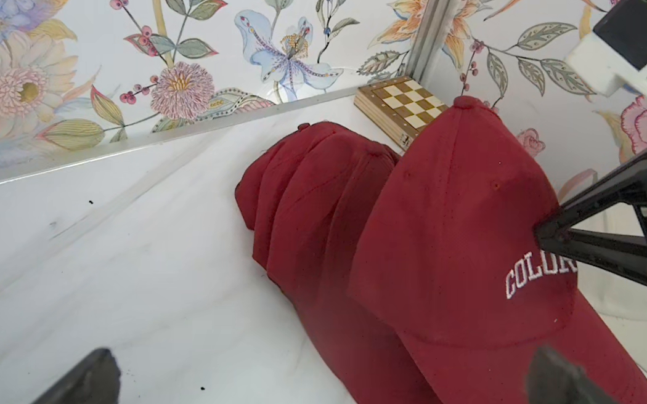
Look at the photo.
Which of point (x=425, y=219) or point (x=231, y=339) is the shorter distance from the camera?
point (x=425, y=219)

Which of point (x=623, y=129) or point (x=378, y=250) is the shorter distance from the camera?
point (x=378, y=250)

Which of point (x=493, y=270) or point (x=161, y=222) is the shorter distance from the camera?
point (x=493, y=270)

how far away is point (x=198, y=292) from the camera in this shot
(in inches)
16.3

